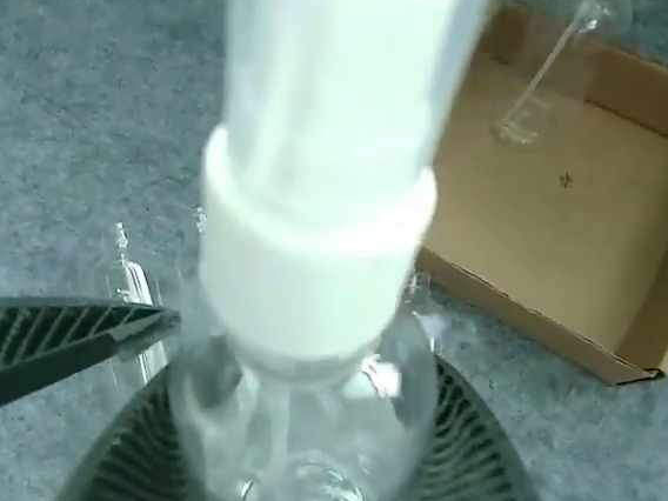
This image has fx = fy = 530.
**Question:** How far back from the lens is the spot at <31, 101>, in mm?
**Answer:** 328 mm.

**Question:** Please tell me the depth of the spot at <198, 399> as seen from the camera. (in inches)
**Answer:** 4.1 in.

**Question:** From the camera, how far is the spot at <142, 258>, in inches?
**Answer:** 11.4 in.

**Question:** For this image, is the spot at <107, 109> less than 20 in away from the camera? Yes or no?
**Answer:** Yes.

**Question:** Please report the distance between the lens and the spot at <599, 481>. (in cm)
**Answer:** 24.6 cm.

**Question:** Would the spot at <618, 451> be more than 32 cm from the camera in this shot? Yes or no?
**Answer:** No.

